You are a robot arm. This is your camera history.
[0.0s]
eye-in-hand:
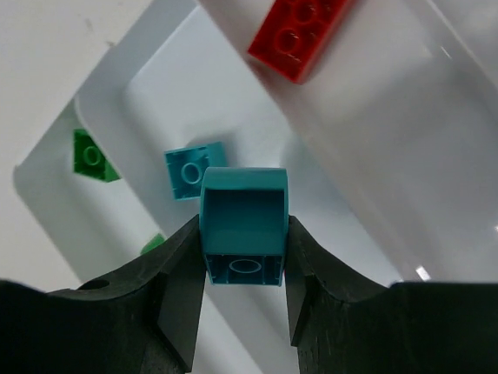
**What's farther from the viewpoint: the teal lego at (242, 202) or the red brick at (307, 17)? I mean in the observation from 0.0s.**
Farther: the red brick

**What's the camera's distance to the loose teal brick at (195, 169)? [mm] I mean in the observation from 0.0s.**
I'd estimate 208 mm.

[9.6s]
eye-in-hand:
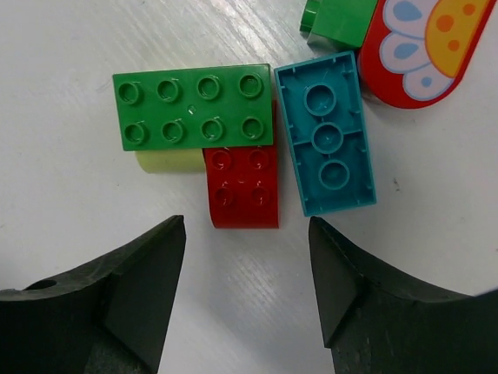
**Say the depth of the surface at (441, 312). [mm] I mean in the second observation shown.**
43 mm or so.

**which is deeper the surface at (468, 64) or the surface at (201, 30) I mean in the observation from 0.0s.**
The surface at (201, 30), I'd say.

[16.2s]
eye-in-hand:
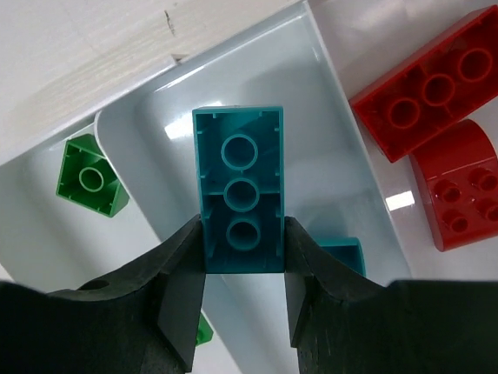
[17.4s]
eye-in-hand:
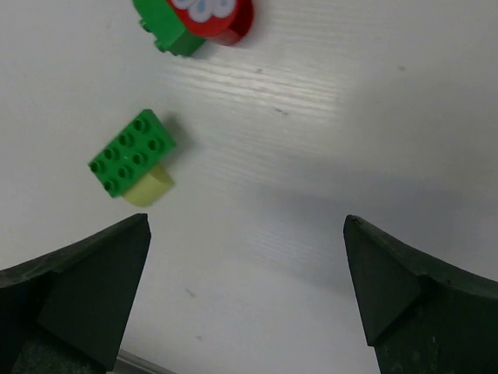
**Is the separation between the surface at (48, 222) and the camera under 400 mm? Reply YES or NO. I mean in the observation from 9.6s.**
YES.

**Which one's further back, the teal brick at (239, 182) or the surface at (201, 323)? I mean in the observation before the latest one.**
The surface at (201, 323) sits farther back.

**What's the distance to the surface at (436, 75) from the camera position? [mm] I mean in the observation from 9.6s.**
I'd estimate 118 mm.

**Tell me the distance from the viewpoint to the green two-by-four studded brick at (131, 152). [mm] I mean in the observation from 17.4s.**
Depth: 233 mm.

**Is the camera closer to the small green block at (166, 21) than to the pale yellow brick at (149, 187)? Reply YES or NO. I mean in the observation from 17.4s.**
YES.

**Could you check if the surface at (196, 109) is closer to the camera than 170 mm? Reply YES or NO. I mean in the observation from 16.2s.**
YES.

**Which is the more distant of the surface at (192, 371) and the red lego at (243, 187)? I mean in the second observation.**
That would be the surface at (192, 371).

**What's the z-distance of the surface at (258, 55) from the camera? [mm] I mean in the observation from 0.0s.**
Estimated at 174 mm.

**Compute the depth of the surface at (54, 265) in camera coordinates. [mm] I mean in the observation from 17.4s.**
91 mm or so.

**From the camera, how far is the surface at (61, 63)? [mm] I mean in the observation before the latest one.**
179 mm, roughly.

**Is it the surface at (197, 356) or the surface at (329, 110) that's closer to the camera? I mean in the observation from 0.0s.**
The surface at (329, 110) is in front.

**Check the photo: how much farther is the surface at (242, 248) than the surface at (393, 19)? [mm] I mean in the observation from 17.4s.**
Something like 60 mm.

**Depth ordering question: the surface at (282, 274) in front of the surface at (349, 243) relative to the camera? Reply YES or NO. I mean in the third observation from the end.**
NO.

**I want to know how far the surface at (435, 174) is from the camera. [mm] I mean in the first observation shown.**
Depth: 179 mm.

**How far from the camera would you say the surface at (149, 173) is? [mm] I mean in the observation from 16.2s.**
Around 173 mm.

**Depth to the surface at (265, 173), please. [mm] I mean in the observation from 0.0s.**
The depth is 129 mm.

